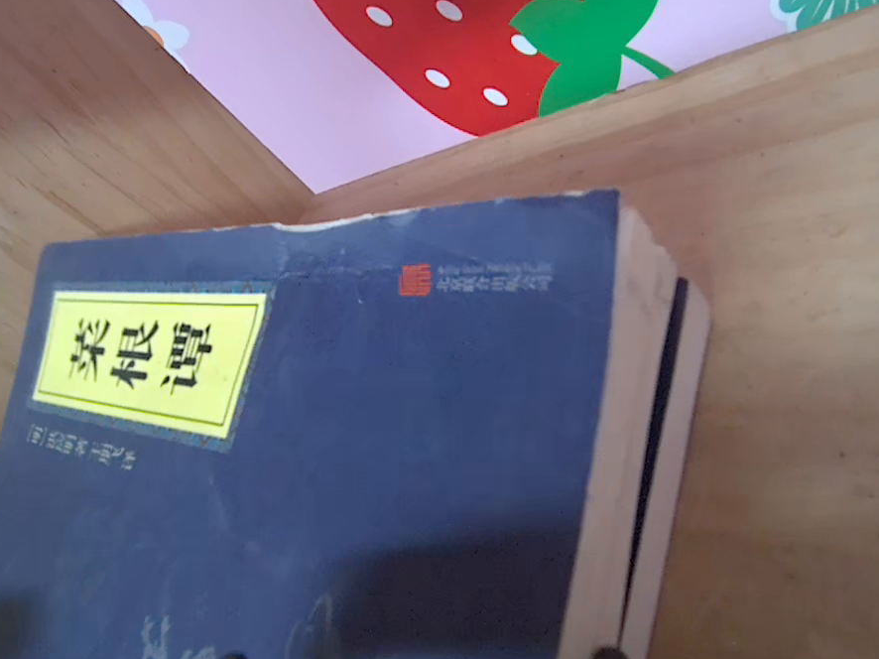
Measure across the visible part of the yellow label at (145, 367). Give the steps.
Actual span ≈ 3.1 cm
Opposite edges: (135, 422), (161, 292)
Span in pixels = √((161 − 135)² + (422 − 292)²) = 133 px
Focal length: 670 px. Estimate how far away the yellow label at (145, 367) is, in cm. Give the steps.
Distance from the camera = focal length × actual span ÷ span in pixels = 670 × 3.1 ÷ 133 = 15.6 cm
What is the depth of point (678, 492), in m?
0.119
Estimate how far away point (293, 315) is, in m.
0.137
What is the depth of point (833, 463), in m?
0.107
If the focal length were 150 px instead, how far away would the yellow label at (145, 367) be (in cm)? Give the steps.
Distance from the camera = focal length × actual span ÷ span in pixels = 150 × 3.1 ÷ 133 = 3.5 cm
